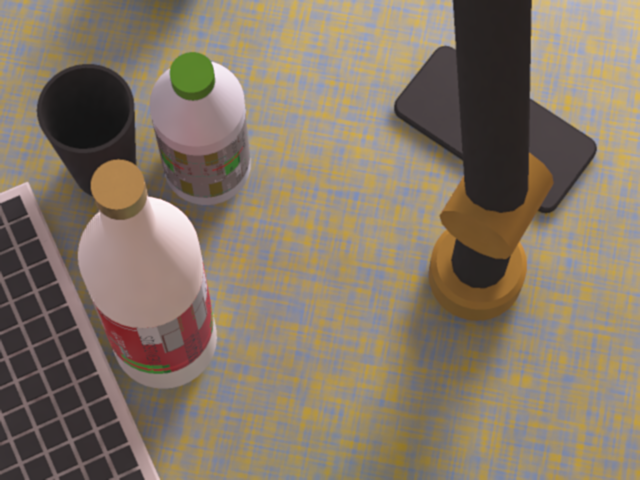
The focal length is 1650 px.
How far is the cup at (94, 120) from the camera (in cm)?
114.1
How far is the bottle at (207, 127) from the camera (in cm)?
114.8
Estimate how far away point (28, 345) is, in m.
1.193
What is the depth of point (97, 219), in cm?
101.1
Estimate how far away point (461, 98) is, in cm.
93.5
